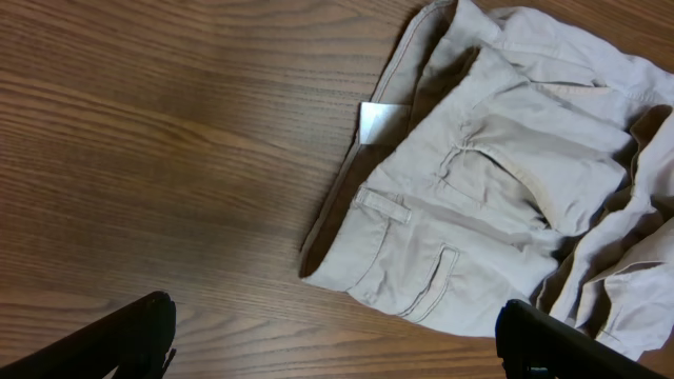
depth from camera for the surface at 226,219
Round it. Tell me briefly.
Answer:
From the viewpoint of this photo, the surface at 226,219 is 12 inches away.
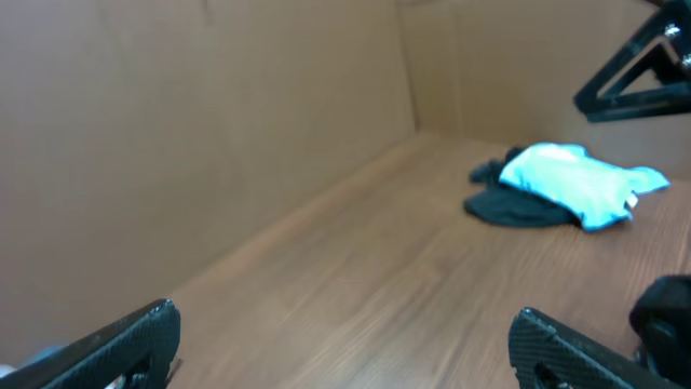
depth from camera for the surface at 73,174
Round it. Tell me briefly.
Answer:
From the viewpoint of this photo, the surface at 73,174 is 24 inches away.
